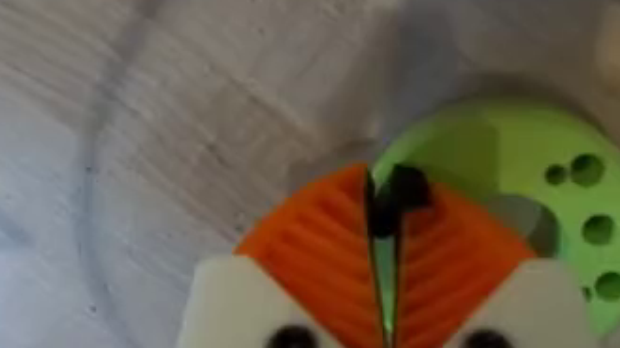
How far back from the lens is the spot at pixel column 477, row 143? 19.8 centimeters
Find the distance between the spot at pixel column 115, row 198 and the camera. 23.2 centimeters
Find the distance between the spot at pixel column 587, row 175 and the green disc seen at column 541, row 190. 1.4 centimeters
